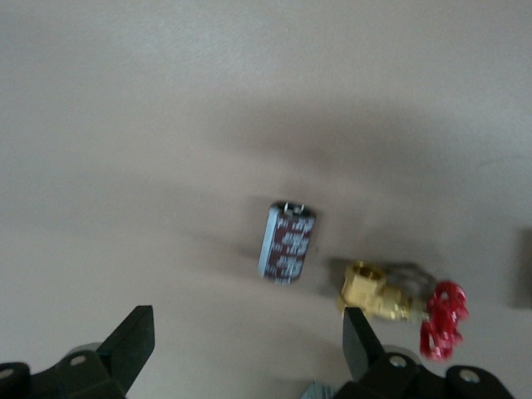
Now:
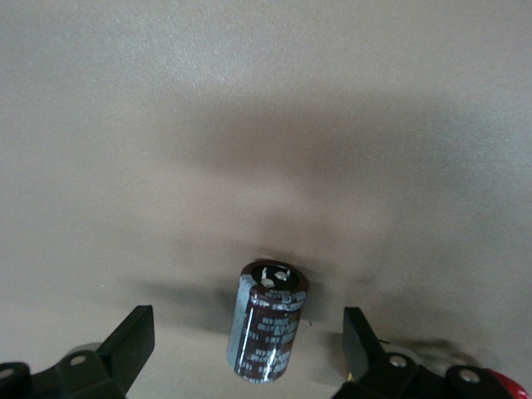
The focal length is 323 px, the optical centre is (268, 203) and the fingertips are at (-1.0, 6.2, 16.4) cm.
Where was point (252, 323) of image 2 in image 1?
[278, 238]
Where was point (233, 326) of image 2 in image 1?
[264, 243]
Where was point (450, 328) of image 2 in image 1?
[416, 254]
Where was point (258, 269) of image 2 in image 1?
[281, 203]
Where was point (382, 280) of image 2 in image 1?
[368, 217]
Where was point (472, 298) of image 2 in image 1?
[432, 232]
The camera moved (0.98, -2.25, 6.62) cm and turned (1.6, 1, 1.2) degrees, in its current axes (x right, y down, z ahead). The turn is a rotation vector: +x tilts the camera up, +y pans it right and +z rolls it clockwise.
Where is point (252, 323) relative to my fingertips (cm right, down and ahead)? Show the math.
Match in image 1: (278, 238)
Lens distortion: small
Corrected for the turn = (278, 238) rotated by (-1.6, -1, -1.2) degrees = (273, 247)
Disparity in y = 247 − 323 = -76 px
Pixels from centre = 247 − 203 = 44 px
Depth = (focal length × move down − pixels from centre × move ahead) ÷ disparity = (323 × (-2.25) − 44 × 6.62) ÷ (-76) = (-726.75 − 291.28) ÷ (-76) = -1018.03 ÷ (-76) = 13.4 cm
Right of the camera = (x − centre x) × depth ÷ focal length = (252 − 268) × 13.4 ÷ 323 = -0.7 cm
Down from the camera = (y − centre y) × depth ÷ focal length = (323 − 203) × 13.4 ÷ 323 = 5.0 cm
Offset = (right, down, depth) − fingertips = (-0.7, 5.0, 13.4) − (-1.0, 6.2, 16.4) = (0.3, -1.2, -3.0) cm
Between the fingers? maybe
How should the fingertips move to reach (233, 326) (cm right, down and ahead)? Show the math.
Match in image 1: (264, 243)
Lens distortion: small
Corrected for the turn = (264, 243) rotated by (-1.6, -1, -1.2) degrees = (259, 252)
Disparity in y = 252 − 326 = -74 px
Pixels from centre = 252 − 203 = 49 px
Depth = (focal length × move down − pixels from centre × move ahead) ÷ disparity = (323 × (-2.25) − 49 × 6.62) ÷ (-74) = (-726.75 − 324.38) ÷ (-74) = -1051.13 ÷ (-74) = 14.2 cm
Right of the camera = (x − centre x) × depth ÷ focal length = (233 − 268) × 14.2 ÷ 323 = -1.5 cm
Down from the camera = (y − centre y) × depth ÷ focal length = (326 − 203) × 14.2 ÷ 323 = 5.4 cm
Offset = (right, down, depth) − fingertips = (-1.5, 5.4, 14.2) − (-1.0, 6.2, 16.4) = (-0.5, -0.8, -2.2) cm
Between the fingers? yes
